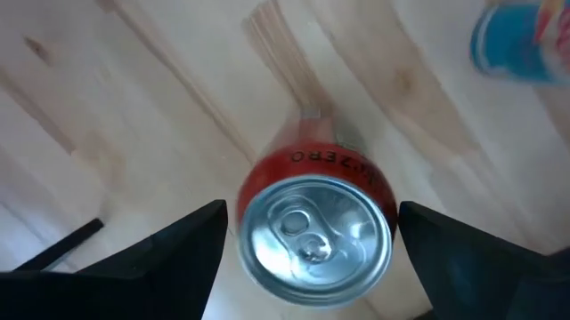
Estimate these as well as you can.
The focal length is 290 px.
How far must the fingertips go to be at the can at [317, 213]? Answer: 0.7 inches from the fingertips.
